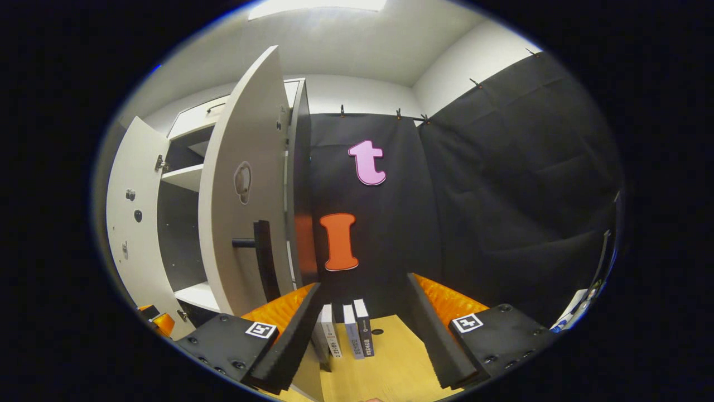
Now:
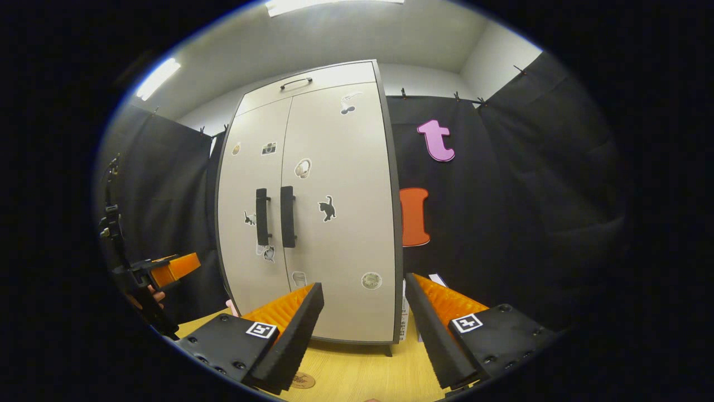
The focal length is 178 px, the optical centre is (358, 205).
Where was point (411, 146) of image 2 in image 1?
[340, 169]
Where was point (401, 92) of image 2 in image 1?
[340, 110]
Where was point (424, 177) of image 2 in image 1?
[352, 202]
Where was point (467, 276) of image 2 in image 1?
[404, 299]
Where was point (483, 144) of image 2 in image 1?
[420, 165]
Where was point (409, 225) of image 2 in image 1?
[335, 250]
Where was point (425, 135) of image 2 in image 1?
[356, 157]
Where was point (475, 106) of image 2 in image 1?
[416, 124]
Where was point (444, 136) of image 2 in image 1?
[376, 158]
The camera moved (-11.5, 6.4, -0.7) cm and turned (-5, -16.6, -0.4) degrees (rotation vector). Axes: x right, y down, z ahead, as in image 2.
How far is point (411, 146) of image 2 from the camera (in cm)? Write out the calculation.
Same point in image 1: (340, 169)
Lens distortion: too large to triangulate
Depth by eye ≈ 81.9 cm
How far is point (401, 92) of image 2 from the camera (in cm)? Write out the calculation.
Same point in image 1: (340, 110)
Lens distortion: too large to triangulate
Depth by eye ≈ 95.4 cm
